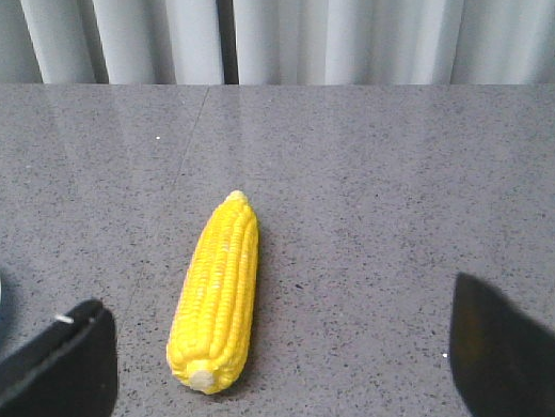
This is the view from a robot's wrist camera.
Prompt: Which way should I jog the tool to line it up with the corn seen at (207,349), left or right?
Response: With the gripper as reference, the corn seen at (207,349) sits to the left.

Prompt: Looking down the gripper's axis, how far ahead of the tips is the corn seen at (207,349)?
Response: The approach-axis offset between the TCP and the corn seen at (207,349) is 150 millimetres.

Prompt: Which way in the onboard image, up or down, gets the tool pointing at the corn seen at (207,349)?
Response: To be aimed dead at the corn seen at (207,349), I should move in my camera view down.

